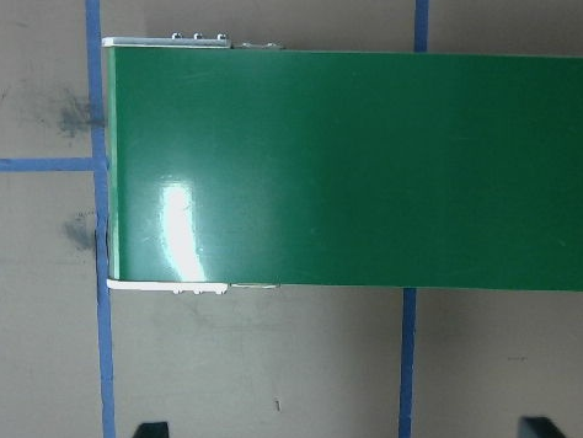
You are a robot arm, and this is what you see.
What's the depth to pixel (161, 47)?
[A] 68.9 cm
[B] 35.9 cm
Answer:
B
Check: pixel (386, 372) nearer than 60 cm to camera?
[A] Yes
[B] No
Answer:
A
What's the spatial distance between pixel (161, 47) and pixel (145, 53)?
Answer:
1.1 cm
